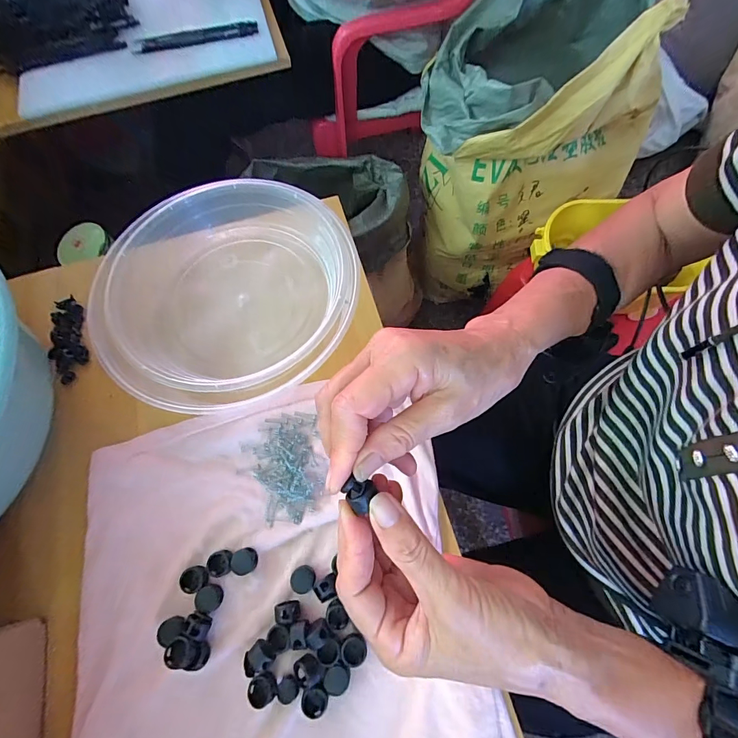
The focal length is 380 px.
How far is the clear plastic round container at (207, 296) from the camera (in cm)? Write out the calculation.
Edge pixels: (88, 299), (358, 299)
Physical size ≈ 24.2 cm
Size in pixels = 358 − 88 = 270 px
Depth = focal length × physical size / size in pixels = 380 × 24.2 / 270 = 34.1 cm
